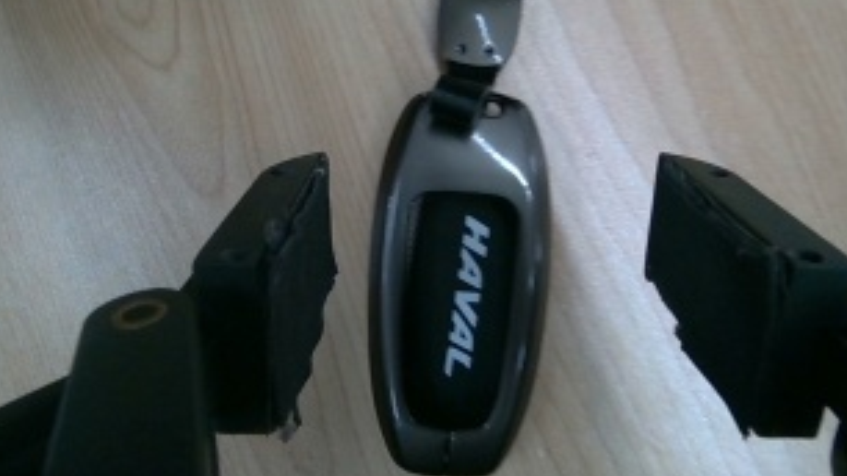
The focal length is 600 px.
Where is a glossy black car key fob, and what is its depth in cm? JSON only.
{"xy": [463, 211], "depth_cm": 13.9}
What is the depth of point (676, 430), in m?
0.148
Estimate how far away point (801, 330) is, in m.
0.068
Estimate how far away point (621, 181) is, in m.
0.153
